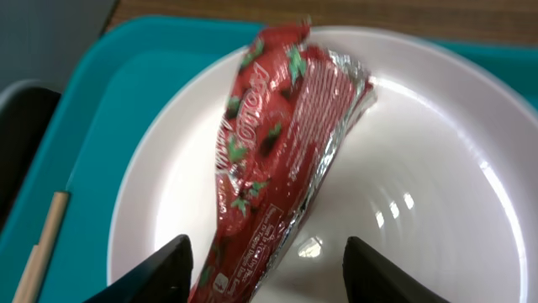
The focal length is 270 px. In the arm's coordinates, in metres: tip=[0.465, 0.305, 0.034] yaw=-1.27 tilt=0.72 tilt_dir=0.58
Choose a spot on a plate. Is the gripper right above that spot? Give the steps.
Plate: pixel (429, 192)
Where the gripper would land: (274, 247)
Gap right in the picture ≈ 0.061 m
Gap up in the picture ≈ 0.022 m
Picture right, in the arm's axes = (cos(yaw), sin(yaw)) = (cos(-1.27), sin(-1.27)) = (0.296, -0.955)
Picture up, in the arm's axes = (-sin(yaw), cos(yaw)) = (0.955, 0.296)
Move = gap right · picture right + gap up · picture up = 0.061 · (0.296, -0.955) + 0.022 · (0.955, 0.296) = (0.039, -0.052) m
New position = tip + move = (0.465, 0.305) + (0.039, -0.052) = (0.504, 0.253) m
Distance to move = √(0.039² + (-0.052)²) = 0.065 m
Lined up (within 0.02 m)? 0.065 ≥ 0.02, so no
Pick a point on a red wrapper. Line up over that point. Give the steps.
Red wrapper: pixel (301, 87)
Where the gripper would land: (274, 247)
Gap right in the picture ≈ 0.013 m
Gap up in the picture ≈ 0.062 m
Picture right, in the arm's axes = (cos(yaw), sin(yaw)) = (cos(-1.27), sin(-1.27)) = (0.296, -0.955)
Picture up, in the arm's axes = (-sin(yaw), cos(yaw)) = (0.955, 0.296)
Move = gap right · picture right + gap up · picture up = 0.013 · (0.296, -0.955) + 0.062 · (0.955, 0.296) = (0.063, 0.006) m
New position = tip + move = (0.465, 0.305) + (0.063, 0.006) = (0.528, 0.311) m
Distance to move = √(0.063² + 0.006²) = 0.063 m
Lined up before the move (within 0.02 m)? 0.063 ≥ 0.02, so no
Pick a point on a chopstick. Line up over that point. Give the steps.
Chopstick: pixel (29, 289)
Where the gripper would land: (274, 247)
Gap right in the picture ≈ -0.148 m
Gap up in the picture ≈ -0.028 m
Picture right, in the arm's axes = (cos(yaw), sin(yaw)) = (cos(-1.27), sin(-1.27)) = (0.296, -0.955)
Picture up, in the arm's axes = (-sin(yaw), cos(yaw)) = (0.955, 0.296)
Move = gap right · picture right + gap up · picture up = -0.148 · (0.296, -0.955) + (-0.028) · (0.955, 0.296) = (-0.071, 0.133) m
New position = tip + move = (0.465, 0.305) + (-0.071, 0.133) = (0.394, 0.438) m
Distance to move = √((-0.071)² + 0.133²) = 0.151 m
Lined up before the move (within 0.02 m)? 0.151 ≥ 0.02, so no
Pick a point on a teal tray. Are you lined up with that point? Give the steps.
Teal tray: pixel (150, 55)
Where the gripper would land: (274, 247)
Gap right in the picture ≈ -0.090 m
Gap up in the picture ≈ 0.116 m
Picture right, in the arm's axes = (cos(yaw), sin(yaw)) = (cos(-1.27), sin(-1.27)) = (0.296, -0.955)
Picture up, in the arm's axes = (-sin(yaw), cos(yaw)) = (0.955, 0.296)
Move = gap right · picture right + gap up · picture up = -0.090 · (0.296, -0.955) + 0.116 · (0.955, 0.296) = (0.084, 0.120) m
New position = tip + move = (0.465, 0.305) + (0.084, 0.120) = (0.549, 0.425) m
Distance to move = √(0.084² + 0.120²) = 0.146 m
Lined up (within 0.02 m)? 0.146 ≥ 0.02, so no
